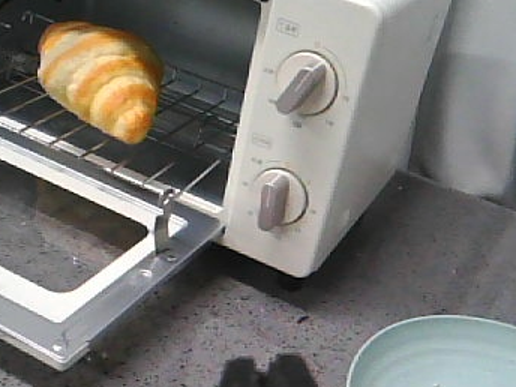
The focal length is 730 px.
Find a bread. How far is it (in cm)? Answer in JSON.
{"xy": [101, 71], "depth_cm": 48.1}
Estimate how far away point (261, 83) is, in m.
0.427
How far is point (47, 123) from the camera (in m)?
0.554
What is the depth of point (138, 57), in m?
0.496
